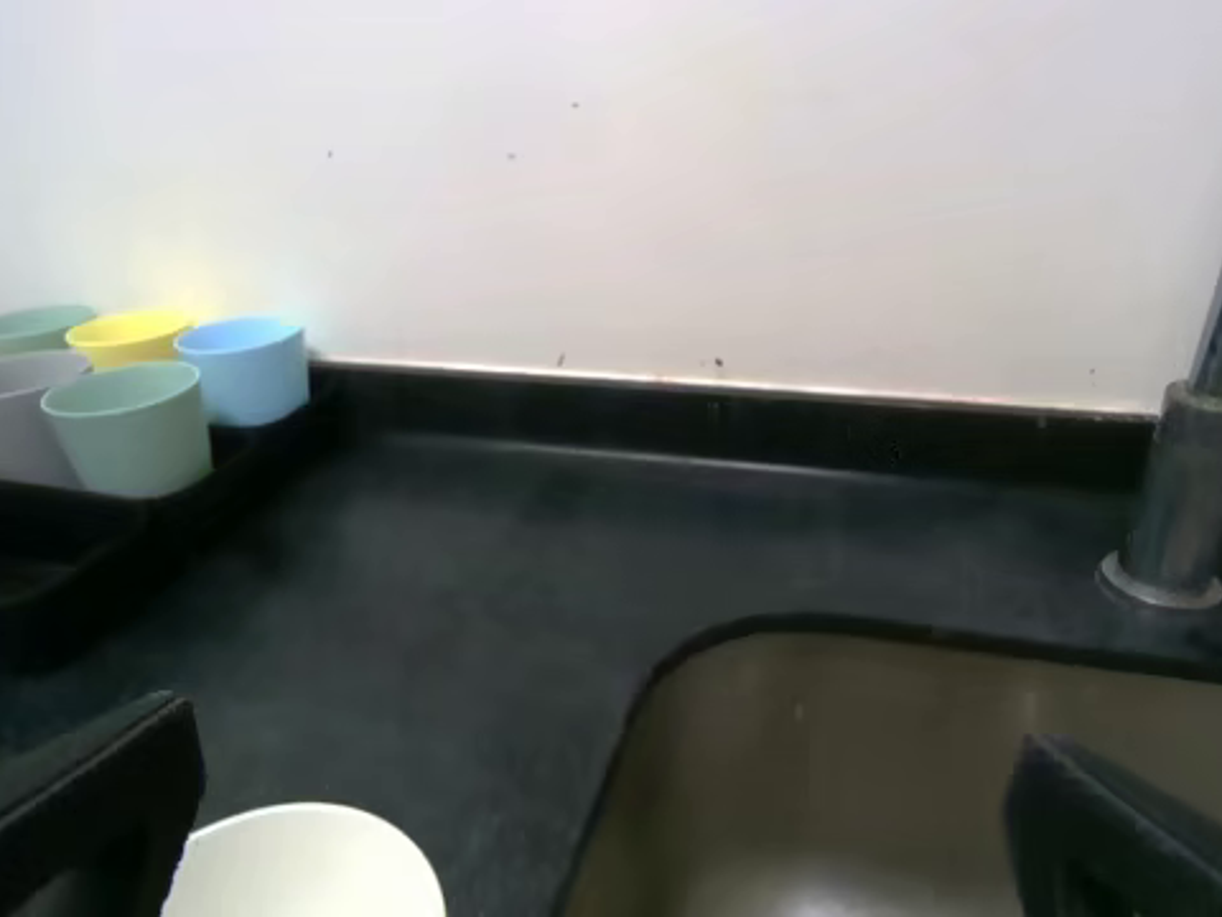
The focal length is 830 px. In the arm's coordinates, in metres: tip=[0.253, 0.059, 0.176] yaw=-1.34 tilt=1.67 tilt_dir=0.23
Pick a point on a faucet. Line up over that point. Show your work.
Faucet: pixel (1213, 482)
Going straight down, the gripper lands: below the picture
Error right in the picture ≈ 0.242 m
Error up in the picture ≈ 0.262 m
Picture right, in the arm's axes = (cos(yaw), sin(yaw)) = (cos(-1.34), sin(-1.34)) = (0.229, -0.973)
Picture up, in the arm's axes = (-sin(yaw), cos(yaw)) = (0.973, 0.229)
Move = error right × picture right + error up × picture up = 0.242 × (0.229, -0.973) + 0.262 × (0.973, 0.229) = (0.310, -0.175) m
Goal = tip + move = (0.253, 0.059) + (0.310, -0.175) = (0.563, -0.116) m
Length of the move = √(0.310² + (-0.175)²) = 0.356 m
Already lined up (within 0.02 m)? 0.356 ≥ 0.02, so no
